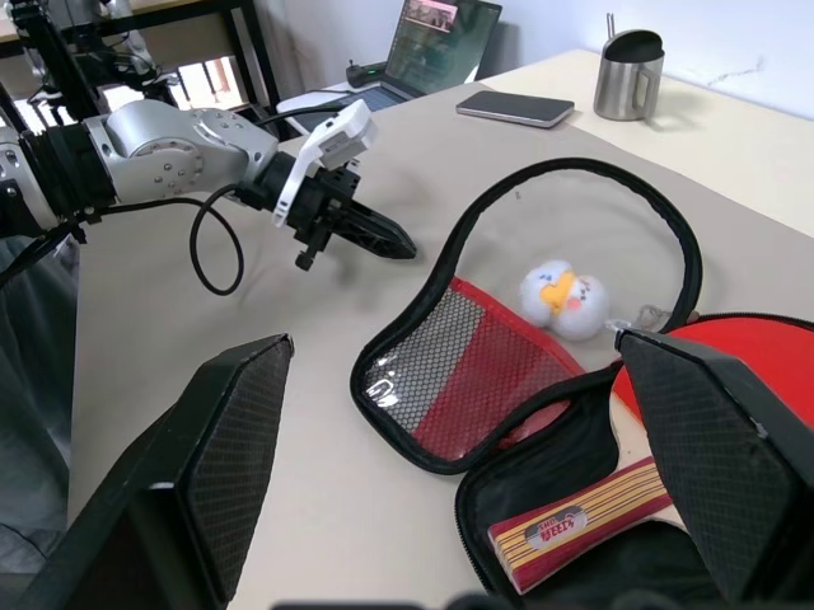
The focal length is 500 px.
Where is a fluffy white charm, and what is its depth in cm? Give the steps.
Position in the image: (564, 301)
Edges: (525, 279), (603, 323)
Size in the image = √((603 − 525)² + (323 − 279)²) = 90 px
True size ≈ 5.9 cm
Depth = focal length × true size / size in the image = 500 × 5.9 / 90 = 32.8 cm
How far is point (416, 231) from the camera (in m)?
0.453
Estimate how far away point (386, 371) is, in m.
0.337
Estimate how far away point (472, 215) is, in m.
0.377
